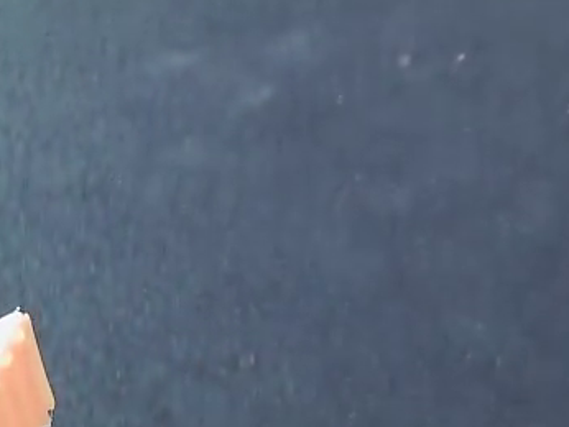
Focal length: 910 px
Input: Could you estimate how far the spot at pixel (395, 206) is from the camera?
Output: About 38.9 centimeters.
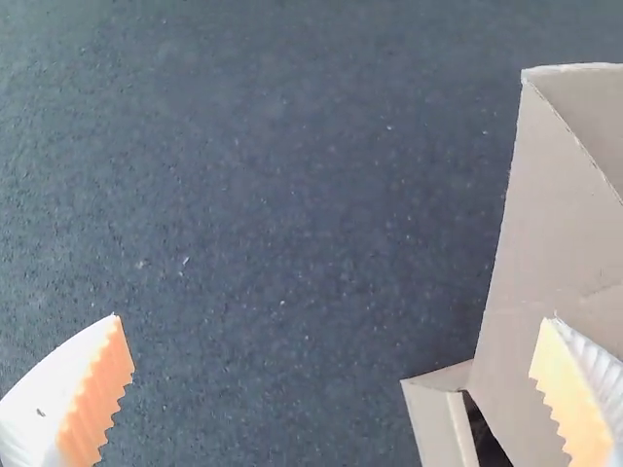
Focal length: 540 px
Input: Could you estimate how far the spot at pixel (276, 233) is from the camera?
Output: About 28.3 centimeters.
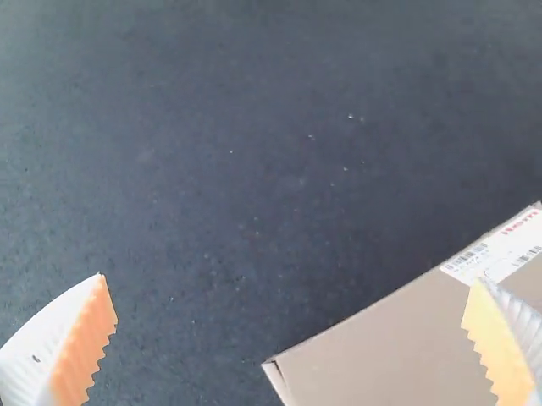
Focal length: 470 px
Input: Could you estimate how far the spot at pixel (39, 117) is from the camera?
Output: About 35.5 centimeters.
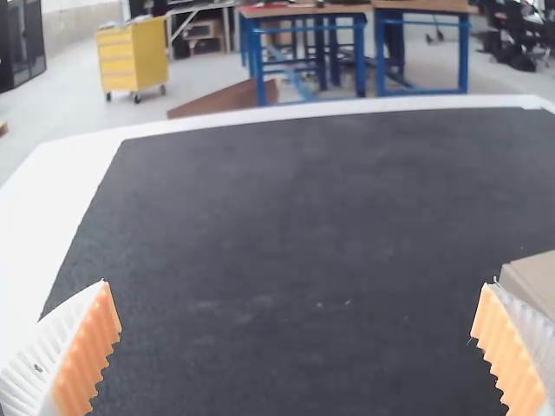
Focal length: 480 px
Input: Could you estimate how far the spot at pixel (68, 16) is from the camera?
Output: About 670.6 centimeters.
